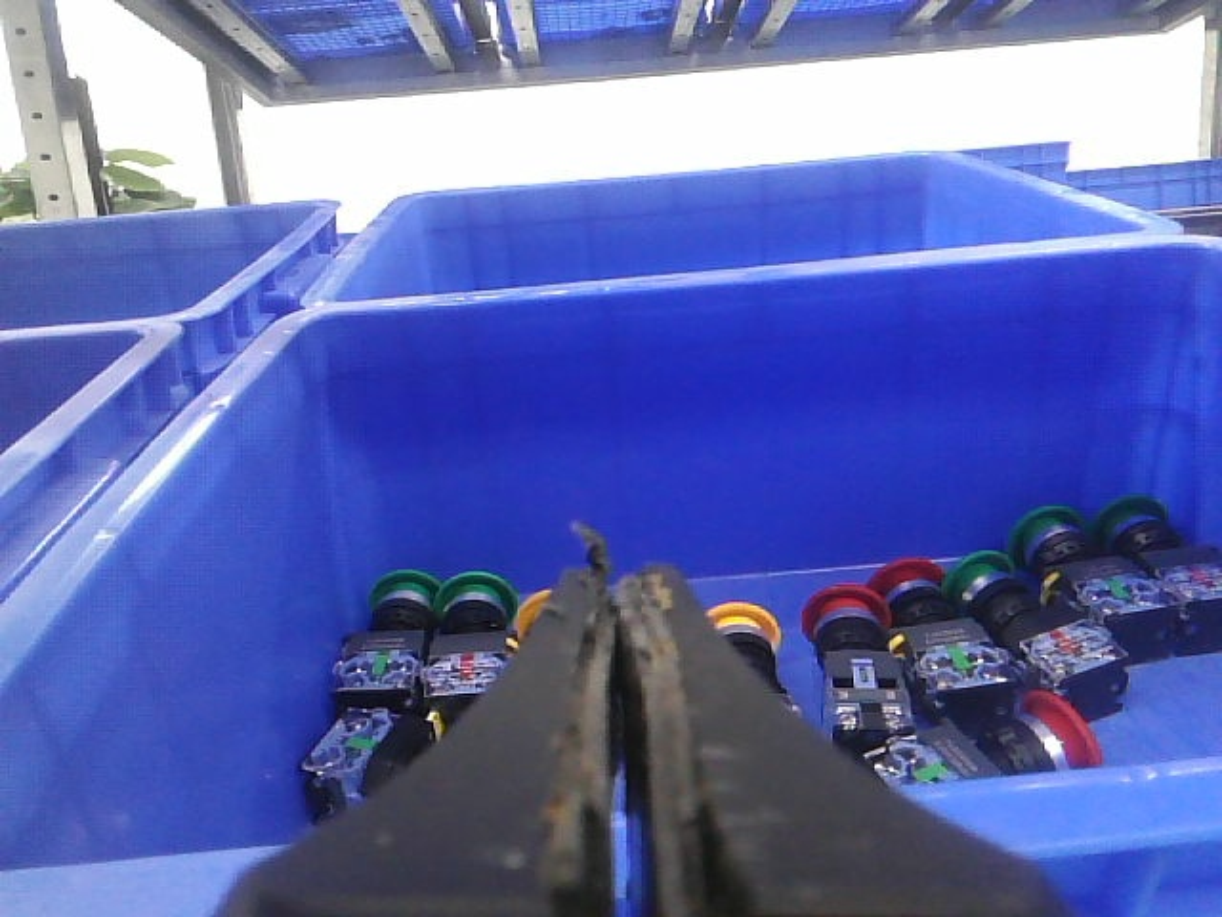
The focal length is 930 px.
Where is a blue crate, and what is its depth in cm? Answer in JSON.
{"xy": [919, 201], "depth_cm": 73.8}
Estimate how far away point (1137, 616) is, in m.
0.392
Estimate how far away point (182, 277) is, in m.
0.720
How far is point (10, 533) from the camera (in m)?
0.269
